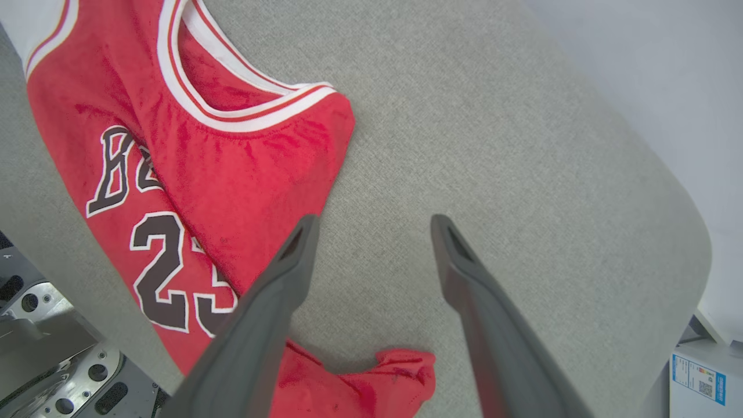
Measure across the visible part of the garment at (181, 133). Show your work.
Actual size ≈ 16.7 cm
Opposite edges: (74, 201), (270, 78)
Size in the image = √((270 - 74)² + (201 - 78)²) = 231 px
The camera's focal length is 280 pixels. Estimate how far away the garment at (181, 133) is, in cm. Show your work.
Distance = focal length · actual size / size in the image = 280 · 16.7 / 231 = 20.2 cm
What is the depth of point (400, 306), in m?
0.240
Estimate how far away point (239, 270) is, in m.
0.200
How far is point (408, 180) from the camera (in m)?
0.242
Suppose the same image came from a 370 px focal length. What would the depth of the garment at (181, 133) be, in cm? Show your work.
Distance = focal length · actual size / size in the image = 370 · 16.7 / 231 = 26.7 cm
